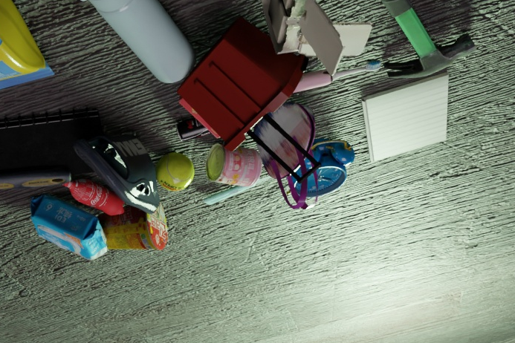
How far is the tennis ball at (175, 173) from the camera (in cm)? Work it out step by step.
Edge pixels: (174, 151), (174, 191)
Real size parallel to the image plane ~ 6.7 cm
Size in the image = 191 - 151 = 40 px
Focal length ~ 680 px
Depth = focal length * real size / size in the image = 680 * 6.7 / 40 = 113.9 cm
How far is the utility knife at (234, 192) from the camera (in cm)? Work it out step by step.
Edge pixels: (204, 203), (265, 178)
Real size parallel to the image plane ~ 12.5 cm
Size in the image = sqrt((265 - 204)**2 + (203 - 178)**2) = 66 px
Depth = focal length * real size / size in the image = 680 * 12.5 / 66 = 128.8 cm
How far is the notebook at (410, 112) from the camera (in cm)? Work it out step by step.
Edge pixels: (366, 131), (447, 105)
Real size parallel to the image plane ~ 15.0 cm
Size in the image = sqrt((447 - 366)**2 + (131 - 105)**2) = 85 px
Depth = focal length * real size / size in the image = 680 * 15.0 / 85 = 120.0 cm
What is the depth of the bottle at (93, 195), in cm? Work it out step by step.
Edge pixels: (63, 184), (124, 209)
Real size parallel to the image plane ~ 11.5 cm
Size in the image = sqrt((124 - 63)**2 + (209 - 184)**2) = 66 px
Depth = focal length * real size / size in the image = 680 * 11.5 / 66 = 118.5 cm
